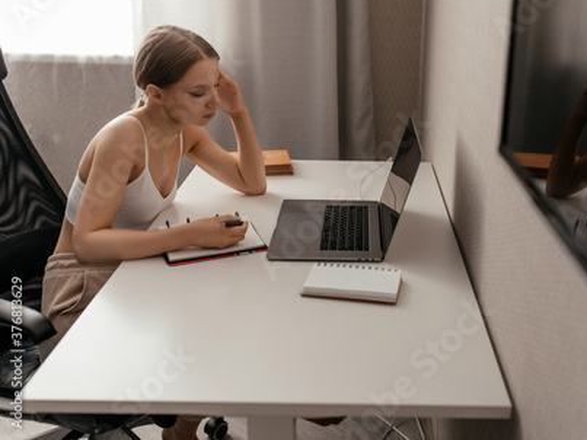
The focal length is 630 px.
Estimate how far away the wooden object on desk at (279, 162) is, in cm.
186.5
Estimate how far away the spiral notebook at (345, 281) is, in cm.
116.4
